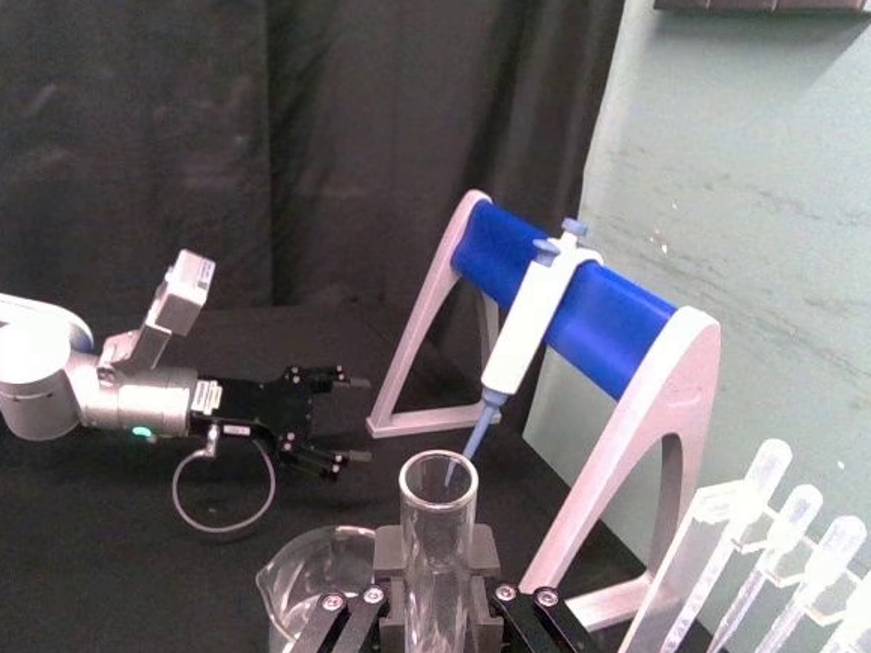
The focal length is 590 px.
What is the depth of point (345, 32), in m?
0.770
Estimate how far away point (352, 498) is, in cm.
57.3
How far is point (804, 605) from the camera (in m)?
0.292
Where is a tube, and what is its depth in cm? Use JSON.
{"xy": [438, 480], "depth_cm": 14.1}
